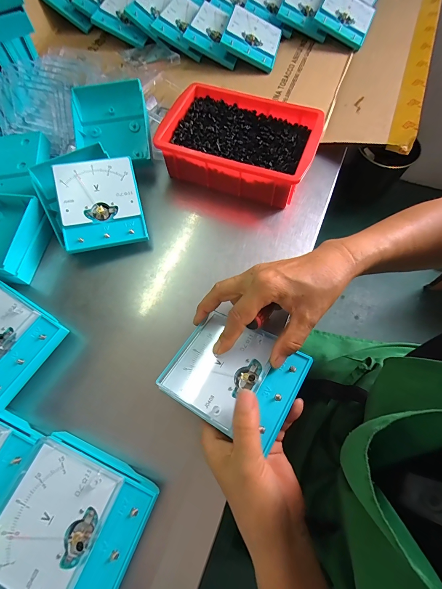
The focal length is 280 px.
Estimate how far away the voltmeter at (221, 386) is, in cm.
27.6
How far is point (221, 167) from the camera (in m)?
0.36
